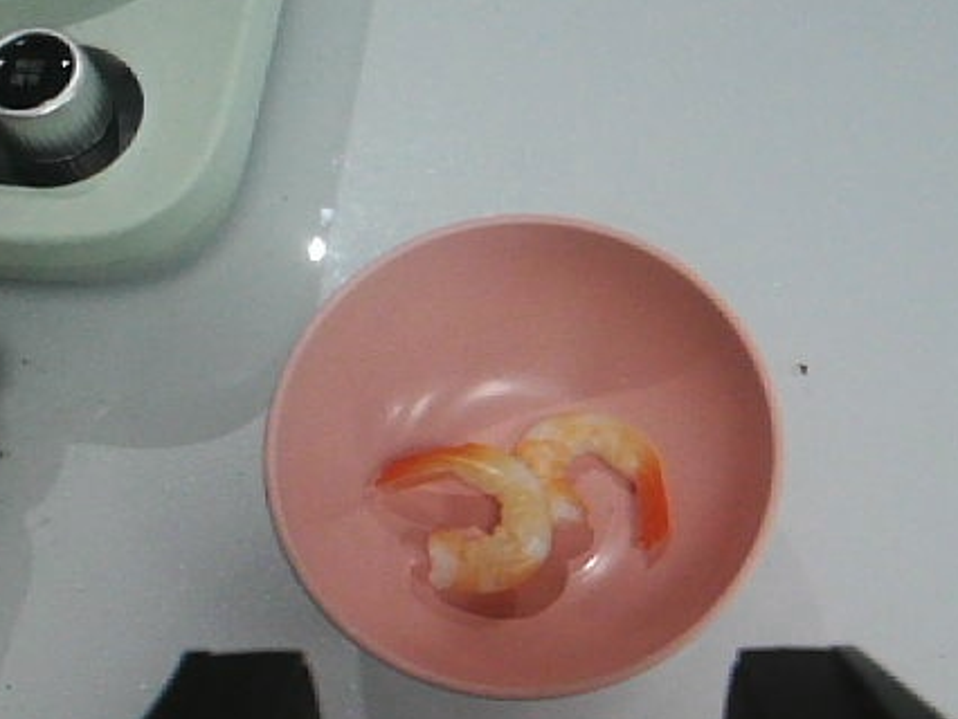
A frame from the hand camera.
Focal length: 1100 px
Query: I need the width of the pink bowl. Say it as you would aloud.
Result: fourteen centimetres
